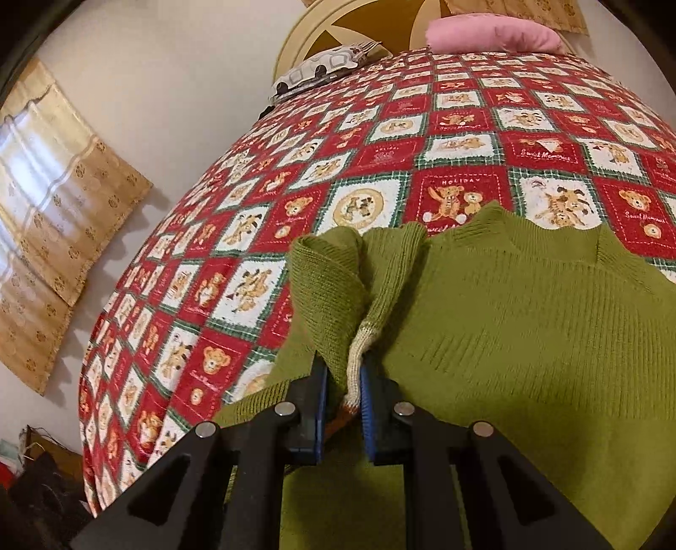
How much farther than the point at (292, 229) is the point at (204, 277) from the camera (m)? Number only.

0.045

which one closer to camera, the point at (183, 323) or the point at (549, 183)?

point at (549, 183)

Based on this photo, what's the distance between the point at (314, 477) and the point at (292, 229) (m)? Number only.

0.236

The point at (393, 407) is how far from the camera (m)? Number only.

0.075

